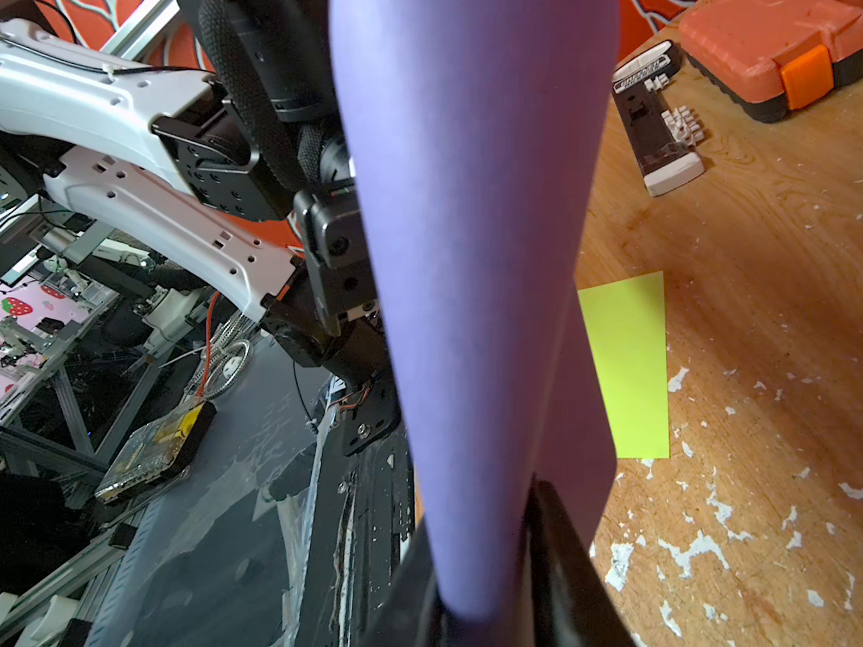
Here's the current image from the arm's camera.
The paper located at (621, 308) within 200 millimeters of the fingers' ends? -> No
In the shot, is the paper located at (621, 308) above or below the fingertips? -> Above
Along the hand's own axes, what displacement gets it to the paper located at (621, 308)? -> Right by 107 millimeters / down by 104 millimeters / forward by 245 millimeters
